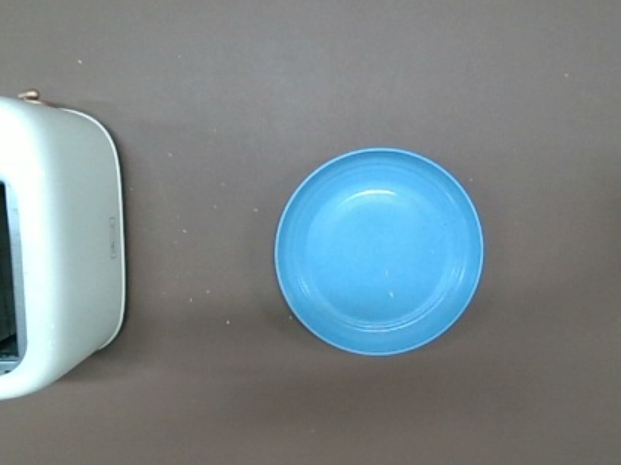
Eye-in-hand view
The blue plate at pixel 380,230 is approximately 19.8 cm in width.
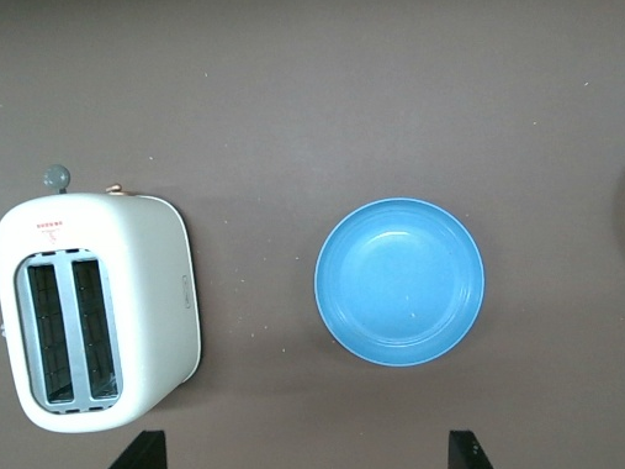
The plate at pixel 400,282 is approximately 19.8 cm in width.
